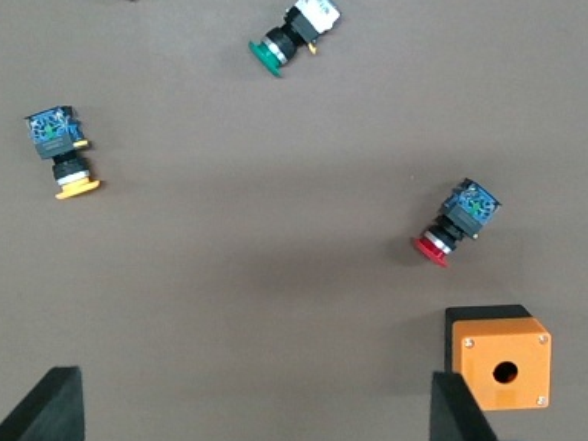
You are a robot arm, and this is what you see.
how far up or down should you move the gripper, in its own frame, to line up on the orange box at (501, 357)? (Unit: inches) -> down 5.6
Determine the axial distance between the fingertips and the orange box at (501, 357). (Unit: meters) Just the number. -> 0.329
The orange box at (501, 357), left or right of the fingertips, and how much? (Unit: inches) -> right 7.3
